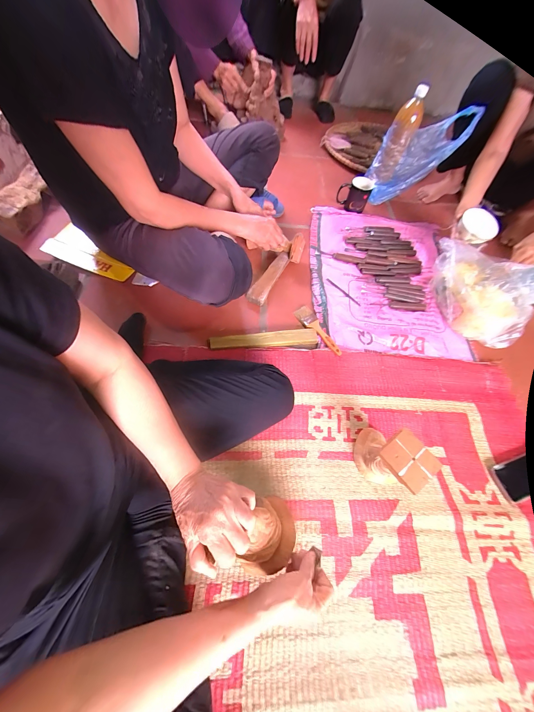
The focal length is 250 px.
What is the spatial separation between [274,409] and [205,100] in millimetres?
1237

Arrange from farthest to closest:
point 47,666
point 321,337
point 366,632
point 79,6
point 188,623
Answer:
point 321,337
point 366,632
point 79,6
point 188,623
point 47,666

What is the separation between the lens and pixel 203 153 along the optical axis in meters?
0.664

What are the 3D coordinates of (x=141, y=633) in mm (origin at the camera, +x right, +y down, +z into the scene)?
(-136, 301, 269)

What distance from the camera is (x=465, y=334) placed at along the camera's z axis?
0.704 meters

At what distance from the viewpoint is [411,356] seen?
2.190 feet

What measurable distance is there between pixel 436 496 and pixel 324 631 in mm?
328

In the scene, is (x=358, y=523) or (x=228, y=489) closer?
(x=228, y=489)

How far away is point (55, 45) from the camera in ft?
1.083

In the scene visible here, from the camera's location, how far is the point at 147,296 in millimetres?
703

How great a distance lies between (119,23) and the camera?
39.0 centimetres

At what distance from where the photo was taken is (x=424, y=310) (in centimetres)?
73.7

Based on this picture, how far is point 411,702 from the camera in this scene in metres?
0.388

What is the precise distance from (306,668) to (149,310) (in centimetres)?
79.9

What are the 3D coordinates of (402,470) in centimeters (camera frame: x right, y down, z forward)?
(21.4, 18.0, 39.3)

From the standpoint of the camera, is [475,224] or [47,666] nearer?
[47,666]

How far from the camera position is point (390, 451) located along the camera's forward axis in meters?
0.401

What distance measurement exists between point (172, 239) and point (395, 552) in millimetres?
757

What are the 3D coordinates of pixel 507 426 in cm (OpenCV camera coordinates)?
(57.4, 16.9, 59.5)

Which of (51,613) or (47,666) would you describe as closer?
(47,666)

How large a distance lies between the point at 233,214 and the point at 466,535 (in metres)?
0.880

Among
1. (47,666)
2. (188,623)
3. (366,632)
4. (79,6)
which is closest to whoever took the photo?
(47,666)

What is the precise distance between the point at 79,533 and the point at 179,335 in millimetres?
467
